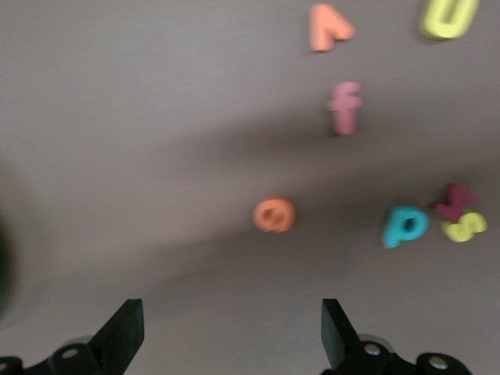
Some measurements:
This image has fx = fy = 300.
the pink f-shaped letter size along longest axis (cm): 3.3
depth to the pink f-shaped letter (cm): 19.6
